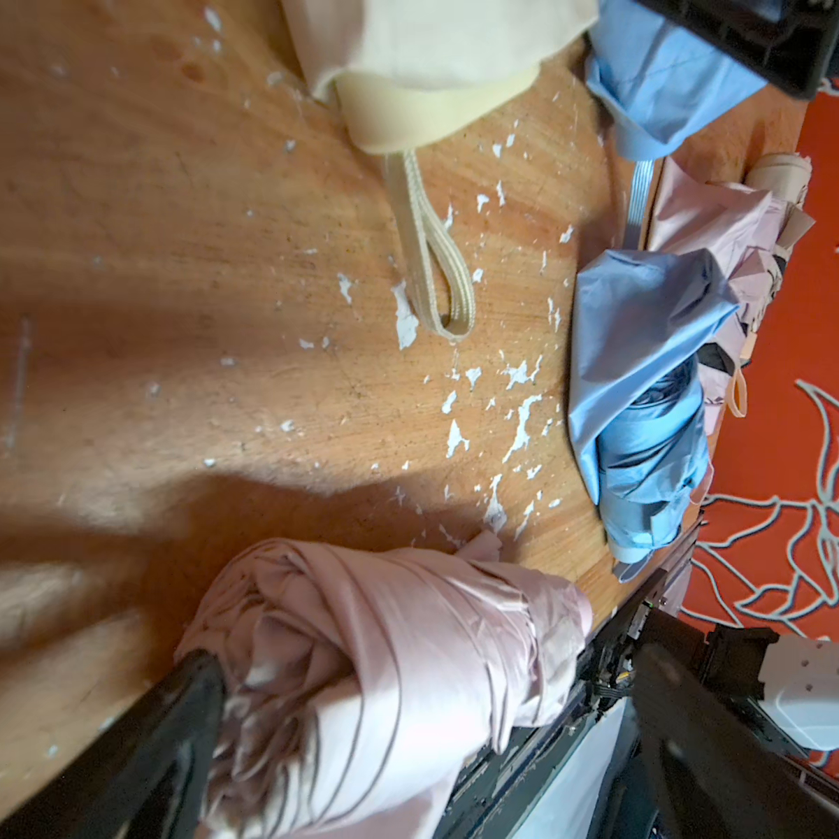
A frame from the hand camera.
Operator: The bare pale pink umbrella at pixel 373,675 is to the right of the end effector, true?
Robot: No
